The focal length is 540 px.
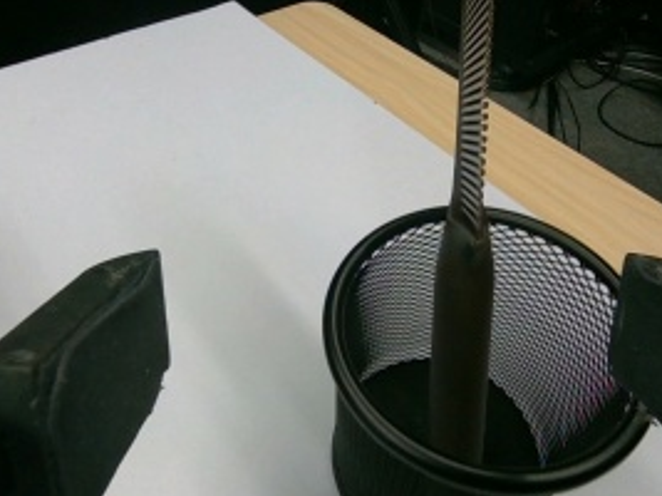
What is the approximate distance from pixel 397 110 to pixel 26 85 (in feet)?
0.89

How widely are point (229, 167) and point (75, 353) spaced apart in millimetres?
283

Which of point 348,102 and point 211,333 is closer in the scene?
point 211,333

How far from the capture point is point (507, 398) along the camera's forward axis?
0.23 metres

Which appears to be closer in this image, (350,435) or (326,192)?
(350,435)

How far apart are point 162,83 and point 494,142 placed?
245 millimetres

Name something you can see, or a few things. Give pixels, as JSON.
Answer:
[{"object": "cup", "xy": [420, 482]}]

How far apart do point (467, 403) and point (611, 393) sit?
0.04 metres

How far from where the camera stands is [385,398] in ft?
0.74

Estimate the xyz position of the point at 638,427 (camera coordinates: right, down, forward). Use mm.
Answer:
(73, 43, 126)

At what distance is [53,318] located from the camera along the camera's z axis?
2.68 inches

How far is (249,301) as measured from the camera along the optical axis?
270 mm

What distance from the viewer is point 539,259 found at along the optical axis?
0.17 metres

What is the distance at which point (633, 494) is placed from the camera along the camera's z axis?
8.19 inches

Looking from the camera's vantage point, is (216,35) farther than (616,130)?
No

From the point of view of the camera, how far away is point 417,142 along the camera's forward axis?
0.35 m

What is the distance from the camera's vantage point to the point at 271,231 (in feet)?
0.99

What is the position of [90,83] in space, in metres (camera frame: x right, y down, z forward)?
(-0.175, -0.120, 0.395)
